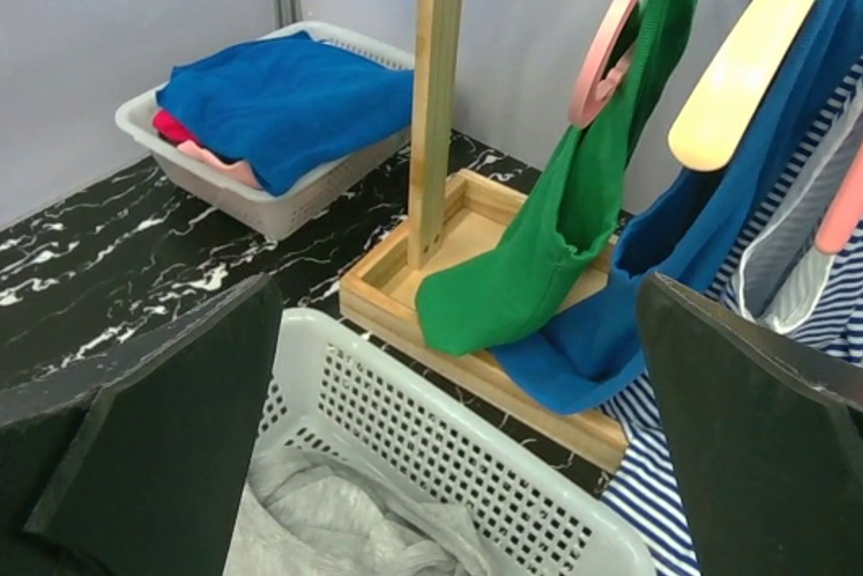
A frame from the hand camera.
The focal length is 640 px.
TCP approach distance the blue-and-white striped garment @ (642, 488) ... 6.9cm.
required lateral move for the blue-and-white striped garment @ (642, 488) ... Right.
